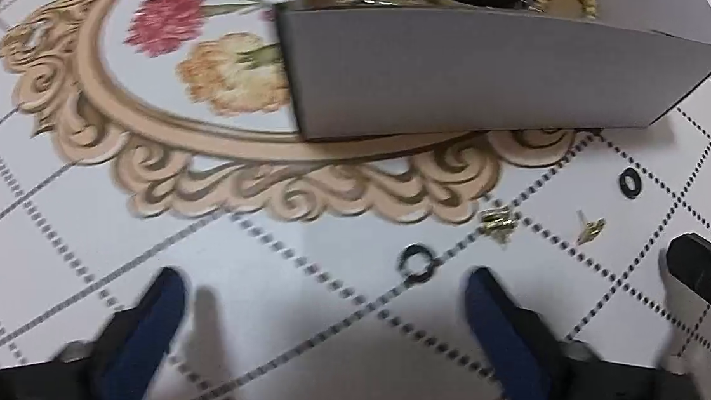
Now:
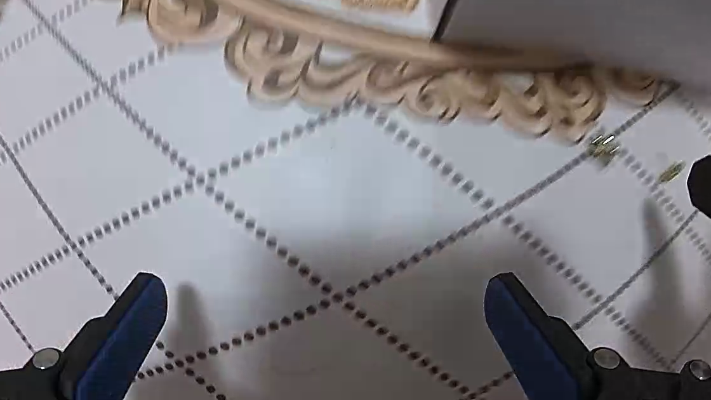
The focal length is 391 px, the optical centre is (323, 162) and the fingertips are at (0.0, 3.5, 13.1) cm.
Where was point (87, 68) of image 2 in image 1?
[11, 180]
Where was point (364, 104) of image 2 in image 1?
[230, 211]
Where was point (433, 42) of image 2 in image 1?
[299, 139]
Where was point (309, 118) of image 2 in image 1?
[182, 227]
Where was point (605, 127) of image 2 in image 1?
[501, 199]
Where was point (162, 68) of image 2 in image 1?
[66, 182]
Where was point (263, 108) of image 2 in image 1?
[143, 218]
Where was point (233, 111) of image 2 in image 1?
[119, 222]
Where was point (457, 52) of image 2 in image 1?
[324, 146]
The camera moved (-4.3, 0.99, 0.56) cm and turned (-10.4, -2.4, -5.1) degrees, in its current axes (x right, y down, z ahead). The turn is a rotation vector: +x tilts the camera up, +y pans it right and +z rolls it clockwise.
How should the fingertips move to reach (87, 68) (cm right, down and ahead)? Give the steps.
Same point in image 1: (11, 180)
Lens distortion: too large to triangulate
Depth by eye ≈ 14.5 cm
Right of the camera ≈ -10.3 cm
Down from the camera ≈ -4.1 cm
Offset = (right, down, depth) - fingertips = (-10.3, -4.1, 14.5) - (0.0, 3.5, 13.1) = (-10.3, -7.6, 1.4) cm
If I closed now, would that point be between the fingertips? no
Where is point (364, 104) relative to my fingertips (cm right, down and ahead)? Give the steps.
Same point in image 1: (230, 211)
Lens distortion: small
With the camera's turn undone = (230, 211) rotated by (10.4, 2.4, 5.1) degrees = (247, 132)
Disparity in x = 247 - 364 = -117 px
Pixels from centre = 247 - 323 = -76 px
Depth = (focal length × move right - pixels from centre × move ahead) / disparity = (391 × (-4.3) - (-76) × 0.56) / (-117) = (-1681.3 - (-42.56)) / (-117) = -1638.74 / (-117) = 14.0 cm
Right of the camera = (x - centre x) × depth / focal length = (364 - 323) × 14.0 / 391 = 1.5 cm
Down from the camera = (y - centre y) × depth / focal length = (104 - 162) × 14.0 / 391 = -2.1 cm
Offset = (right, down, depth) - fingertips = (1.5, -2.1, 14.0) - (0.0, 3.5, 13.1) = (1.5, -5.6, 0.9) cm
If I closed now, would that point be between the fingertips? no
